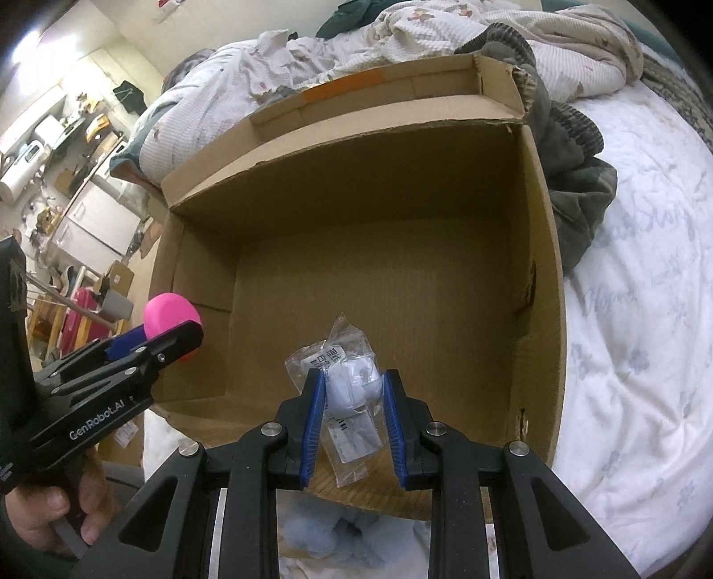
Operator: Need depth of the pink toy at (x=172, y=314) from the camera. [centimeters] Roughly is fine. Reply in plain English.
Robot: Seen from the camera, the pink toy at (x=172, y=314) lies at a depth of 15 cm.
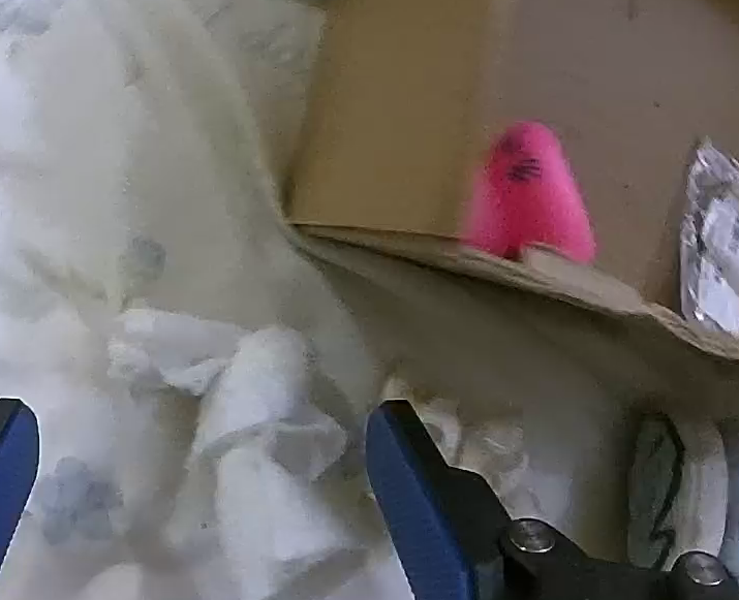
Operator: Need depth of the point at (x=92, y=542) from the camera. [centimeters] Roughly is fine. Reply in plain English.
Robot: Seen from the camera, the point at (x=92, y=542) lies at a depth of 14 cm.
